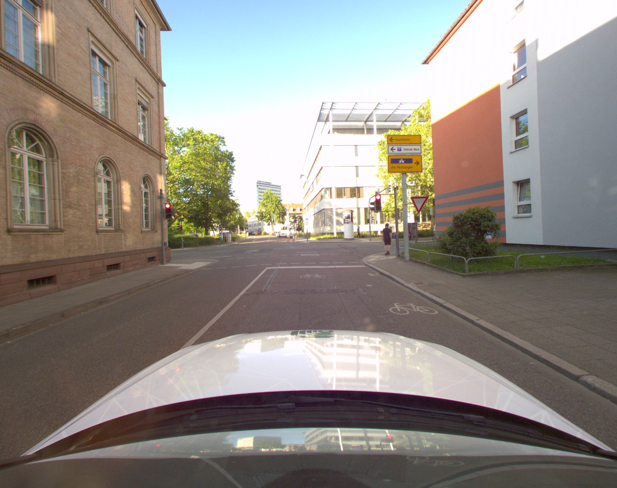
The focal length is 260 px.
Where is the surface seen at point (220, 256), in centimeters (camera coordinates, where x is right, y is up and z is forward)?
(-607, -84, 1833)

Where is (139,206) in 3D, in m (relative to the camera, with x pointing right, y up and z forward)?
(-7.90, 1.72, 12.24)

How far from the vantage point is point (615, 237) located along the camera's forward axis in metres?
7.92

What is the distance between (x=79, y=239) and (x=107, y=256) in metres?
1.39

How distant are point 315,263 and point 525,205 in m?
9.28

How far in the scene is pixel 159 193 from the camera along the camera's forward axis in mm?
14092

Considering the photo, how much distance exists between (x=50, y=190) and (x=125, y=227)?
11.7 feet

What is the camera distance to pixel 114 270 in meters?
10.3

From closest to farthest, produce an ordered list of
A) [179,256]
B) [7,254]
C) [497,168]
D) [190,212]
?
[7,254] → [497,168] → [179,256] → [190,212]

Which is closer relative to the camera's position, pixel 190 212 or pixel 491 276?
pixel 491 276

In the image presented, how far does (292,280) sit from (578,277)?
7396mm

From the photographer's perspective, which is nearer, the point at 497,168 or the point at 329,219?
the point at 497,168

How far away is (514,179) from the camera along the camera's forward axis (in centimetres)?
1114

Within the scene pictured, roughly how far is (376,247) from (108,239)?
17492 millimetres

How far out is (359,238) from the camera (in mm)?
38690

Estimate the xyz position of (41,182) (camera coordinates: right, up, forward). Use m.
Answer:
(-7.89, 1.80, 7.70)

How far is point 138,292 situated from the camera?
8009 millimetres

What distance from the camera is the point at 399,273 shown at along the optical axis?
881 cm

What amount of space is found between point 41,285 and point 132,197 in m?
5.39

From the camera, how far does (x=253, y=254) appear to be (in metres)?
19.0

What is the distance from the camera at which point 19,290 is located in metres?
6.54

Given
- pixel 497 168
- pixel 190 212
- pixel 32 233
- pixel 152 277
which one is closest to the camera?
pixel 32 233

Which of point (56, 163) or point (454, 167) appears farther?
point (454, 167)
